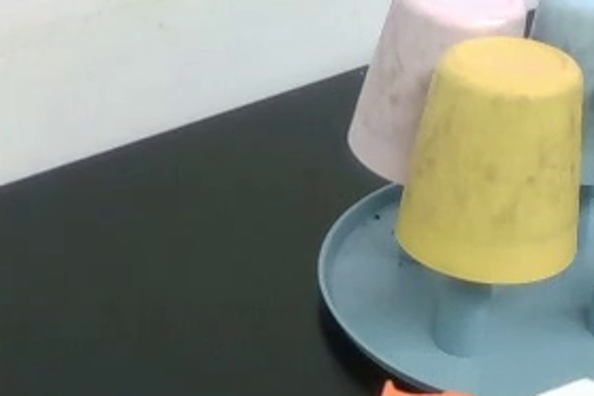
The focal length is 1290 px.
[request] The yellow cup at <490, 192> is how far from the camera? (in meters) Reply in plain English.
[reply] The camera sees the yellow cup at <490, 192> at a depth of 0.53 meters.
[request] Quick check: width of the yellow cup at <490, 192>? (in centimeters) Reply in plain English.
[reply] Width-wise, the yellow cup at <490, 192> comes in at 7 centimeters.
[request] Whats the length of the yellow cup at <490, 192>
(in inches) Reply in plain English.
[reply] A ruler laid along the yellow cup at <490, 192> would read about 4 inches.
